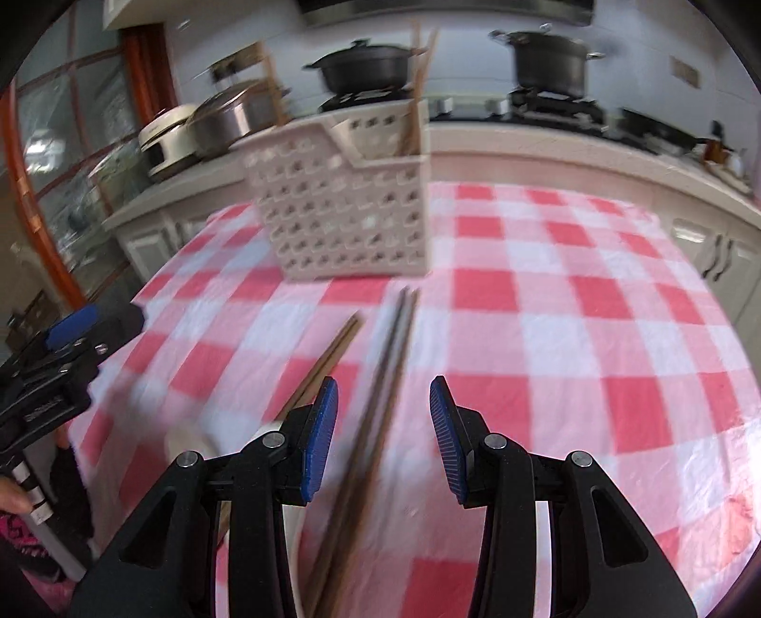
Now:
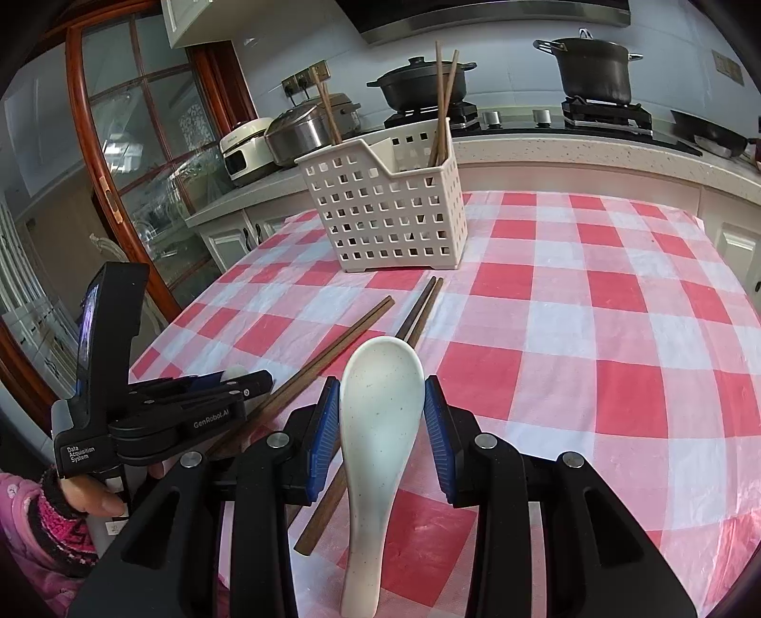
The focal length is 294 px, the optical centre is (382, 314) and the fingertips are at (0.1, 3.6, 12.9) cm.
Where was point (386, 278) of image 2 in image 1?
[343, 290]
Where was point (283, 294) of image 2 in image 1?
[217, 313]
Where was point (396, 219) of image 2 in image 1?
[360, 217]
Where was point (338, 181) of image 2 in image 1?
[288, 172]
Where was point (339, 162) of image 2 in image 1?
[290, 148]
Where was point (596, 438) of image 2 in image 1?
[616, 459]
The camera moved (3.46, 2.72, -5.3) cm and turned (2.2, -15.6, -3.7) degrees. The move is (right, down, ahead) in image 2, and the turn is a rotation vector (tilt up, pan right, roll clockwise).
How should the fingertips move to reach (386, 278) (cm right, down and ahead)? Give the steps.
In image 1: (343, 290)
Lens distortion: small
With the camera's turn undone = (343, 290) rotated by (-2.2, 15.6, 3.7) degrees = (425, 301)
Parallax in x = 425 − 386 = 39 px
Pixels from centre = 425 − 382 = 43 px
Depth = (focal length × move right − pixels from centre × move ahead) / parallax = (294 × 3.46 − 43 × (-5.3)) / 39 = (1017.24 − (-227.9)) / 39 = 1245.14 / 39 = 31.9 cm
Right of the camera = (x − centre x) × depth / focal length = (386 − 382) × 31.9 / 294 = 0.4 cm
Down from the camera = (y − centre y) × depth / focal length = (278 − 314) × 31.9 / 294 = -3.9 cm
From the fingertips = (right, down, depth) − fingertips = (0.4, -3.9, 31.9) − (0.1, 3.6, 12.9) = (0.3, -7.5, 19.0) cm
Would the fingertips close on that exact spot? no
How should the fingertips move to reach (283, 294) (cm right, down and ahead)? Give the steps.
In image 1: (217, 313)
Lens distortion: too large to triangulate
Depth ≈ 35.9 cm
Right of the camera ≈ -12.7 cm
Down from the camera ≈ -2.6 cm
From the fingertips = (right, down, depth) − fingertips = (-12.7, -2.6, 35.9) − (0.1, 3.6, 12.9) = (-12.8, -6.2, 23.0) cm
Would the fingertips close on that exact spot? no
